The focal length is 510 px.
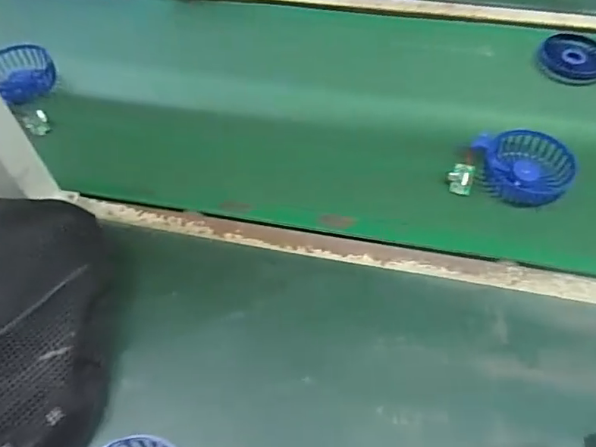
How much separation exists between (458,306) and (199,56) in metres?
0.592

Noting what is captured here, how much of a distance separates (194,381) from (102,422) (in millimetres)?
76

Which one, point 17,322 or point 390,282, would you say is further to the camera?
point 390,282

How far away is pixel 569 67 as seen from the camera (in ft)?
2.083

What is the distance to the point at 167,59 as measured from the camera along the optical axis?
0.814 m

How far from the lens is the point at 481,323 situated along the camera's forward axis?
0.438 m

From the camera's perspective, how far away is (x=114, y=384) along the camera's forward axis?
423mm

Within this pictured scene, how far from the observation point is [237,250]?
1.630 feet

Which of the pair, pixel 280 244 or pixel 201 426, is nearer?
pixel 201 426

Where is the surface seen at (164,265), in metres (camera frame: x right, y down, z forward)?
(-0.123, 0.039, 0.475)

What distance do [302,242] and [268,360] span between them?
119 mm

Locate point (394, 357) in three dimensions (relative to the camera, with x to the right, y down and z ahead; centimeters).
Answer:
(8.4, 11.6, 44.0)

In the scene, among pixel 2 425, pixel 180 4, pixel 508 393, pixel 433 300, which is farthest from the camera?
pixel 180 4

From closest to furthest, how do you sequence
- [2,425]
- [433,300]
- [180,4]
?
[2,425], [433,300], [180,4]

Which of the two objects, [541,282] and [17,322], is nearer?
[17,322]

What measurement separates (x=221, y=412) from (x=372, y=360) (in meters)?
0.134

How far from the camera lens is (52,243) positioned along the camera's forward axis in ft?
1.414

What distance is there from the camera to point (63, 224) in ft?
1.460

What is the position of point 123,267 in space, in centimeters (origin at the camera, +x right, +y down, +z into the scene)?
(-15.5, 3.9, 46.0)

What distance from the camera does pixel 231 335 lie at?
458mm

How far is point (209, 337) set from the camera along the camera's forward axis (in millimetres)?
455

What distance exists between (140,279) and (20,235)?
0.103 m

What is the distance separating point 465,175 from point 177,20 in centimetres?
52.8
